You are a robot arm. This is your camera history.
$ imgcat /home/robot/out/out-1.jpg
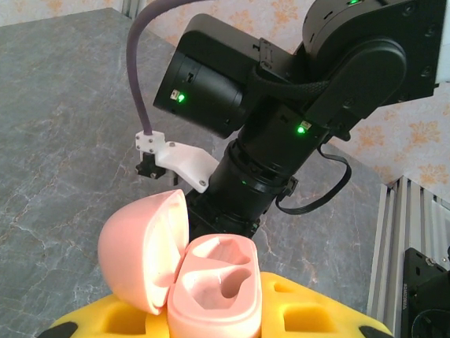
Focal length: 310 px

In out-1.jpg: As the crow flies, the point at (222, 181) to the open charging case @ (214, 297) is 7 inches.
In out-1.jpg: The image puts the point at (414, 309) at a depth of 16 inches.
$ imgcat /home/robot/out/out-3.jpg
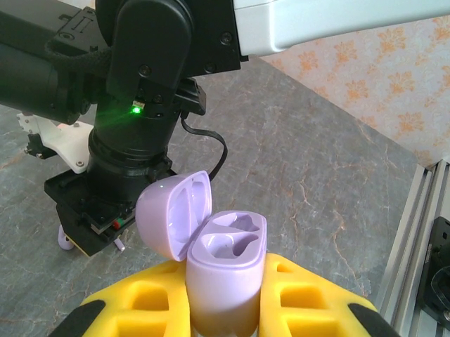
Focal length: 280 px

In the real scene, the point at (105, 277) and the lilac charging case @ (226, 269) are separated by 11 inches, point to point.
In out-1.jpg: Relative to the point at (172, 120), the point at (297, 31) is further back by 5 inches.
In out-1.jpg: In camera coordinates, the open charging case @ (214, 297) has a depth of 3 inches.
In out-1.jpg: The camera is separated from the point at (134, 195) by 15 inches.
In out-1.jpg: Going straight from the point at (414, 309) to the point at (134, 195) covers 16 inches.
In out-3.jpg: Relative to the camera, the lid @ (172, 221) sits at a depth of 3 inches.
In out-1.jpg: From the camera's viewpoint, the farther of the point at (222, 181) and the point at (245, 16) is the point at (245, 16).
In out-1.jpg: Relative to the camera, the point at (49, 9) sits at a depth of 23 inches.
